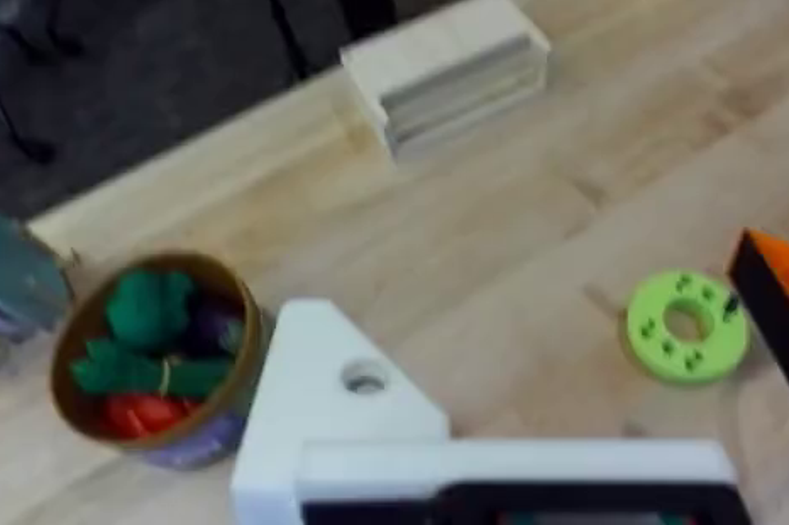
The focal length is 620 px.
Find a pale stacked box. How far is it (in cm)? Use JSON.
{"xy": [451, 66], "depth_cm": 59.5}
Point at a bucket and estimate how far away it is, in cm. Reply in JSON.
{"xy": [156, 359], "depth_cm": 43.6}
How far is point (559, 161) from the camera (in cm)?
59.0
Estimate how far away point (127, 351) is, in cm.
41.7
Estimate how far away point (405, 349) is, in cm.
50.3
